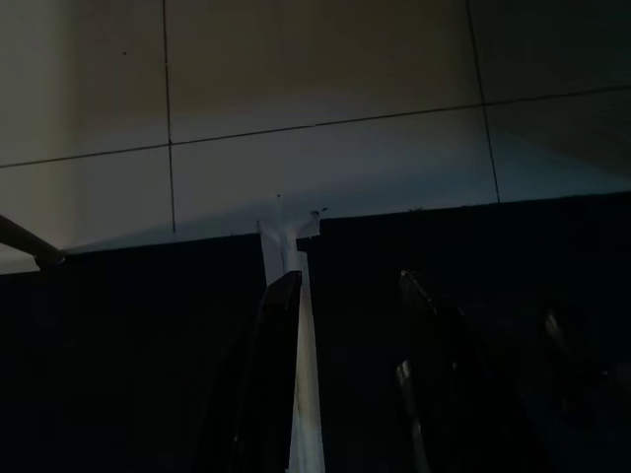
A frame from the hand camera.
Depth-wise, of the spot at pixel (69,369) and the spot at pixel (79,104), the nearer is the spot at pixel (69,369).
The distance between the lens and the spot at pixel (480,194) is seventy centimetres.
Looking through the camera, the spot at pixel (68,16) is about eighty-three centimetres away.
